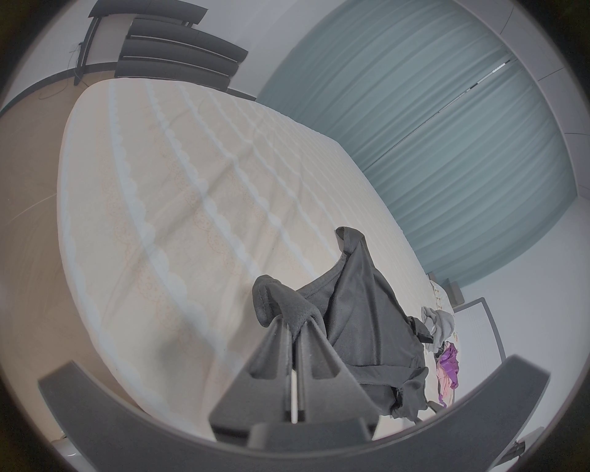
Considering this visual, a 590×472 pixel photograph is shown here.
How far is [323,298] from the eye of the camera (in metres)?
0.20

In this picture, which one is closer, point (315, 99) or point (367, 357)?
point (367, 357)

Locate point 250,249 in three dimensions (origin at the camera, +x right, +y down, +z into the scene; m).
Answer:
(-0.050, 0.015, 0.178)

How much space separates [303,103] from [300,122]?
0.23 metres

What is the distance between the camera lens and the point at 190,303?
11.3 centimetres

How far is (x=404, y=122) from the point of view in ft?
3.43

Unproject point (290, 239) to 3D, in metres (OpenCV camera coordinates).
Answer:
(-0.006, 0.005, 0.228)

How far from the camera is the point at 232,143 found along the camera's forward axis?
248 mm

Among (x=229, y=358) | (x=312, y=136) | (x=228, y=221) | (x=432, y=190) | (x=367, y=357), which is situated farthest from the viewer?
(x=432, y=190)

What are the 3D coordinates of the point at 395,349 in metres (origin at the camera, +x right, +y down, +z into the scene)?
(0.220, 0.248, 0.263)

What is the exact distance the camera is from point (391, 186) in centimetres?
133.6

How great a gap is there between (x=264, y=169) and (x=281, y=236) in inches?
5.43

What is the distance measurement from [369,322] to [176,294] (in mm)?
283

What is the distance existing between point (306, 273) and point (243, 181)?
16.1 centimetres

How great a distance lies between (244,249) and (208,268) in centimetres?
4.6

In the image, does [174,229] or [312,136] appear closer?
[174,229]

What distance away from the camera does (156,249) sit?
11.2cm

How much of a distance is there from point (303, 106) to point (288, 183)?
5.756ft

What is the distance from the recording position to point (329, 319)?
0.18m

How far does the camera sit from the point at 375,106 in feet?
3.66

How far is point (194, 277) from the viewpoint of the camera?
0.12 meters

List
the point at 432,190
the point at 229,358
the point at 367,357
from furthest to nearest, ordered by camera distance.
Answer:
the point at 432,190, the point at 367,357, the point at 229,358
